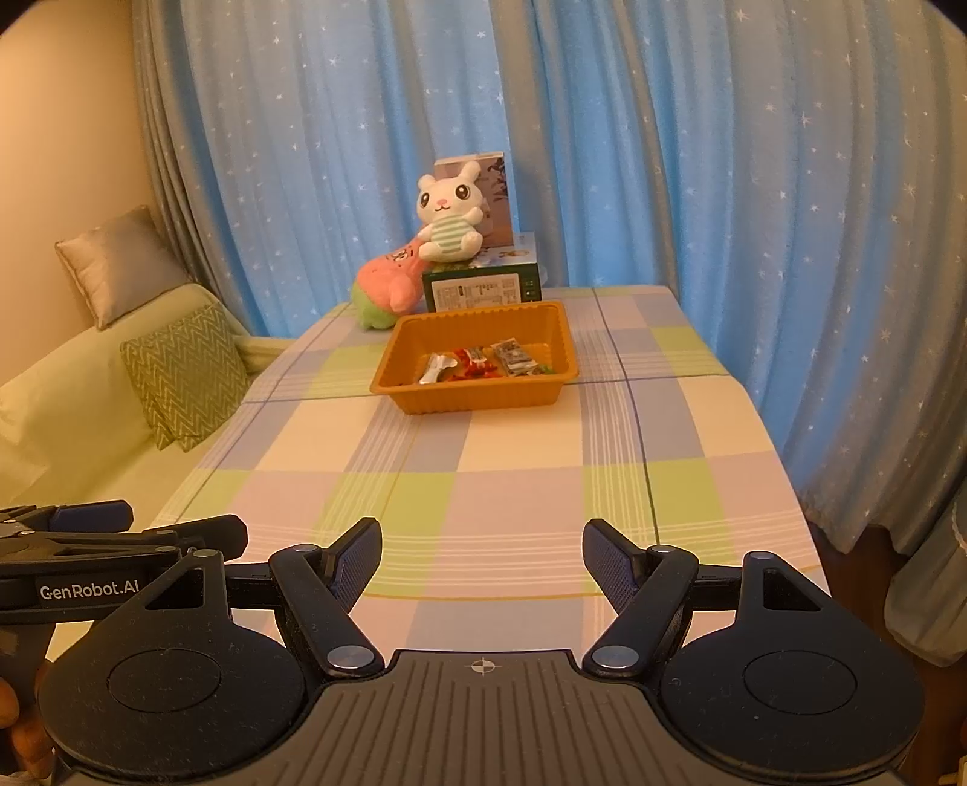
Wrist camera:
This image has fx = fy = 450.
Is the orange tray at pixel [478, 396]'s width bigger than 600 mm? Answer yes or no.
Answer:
No.
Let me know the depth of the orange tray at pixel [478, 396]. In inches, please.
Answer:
23.3 in.
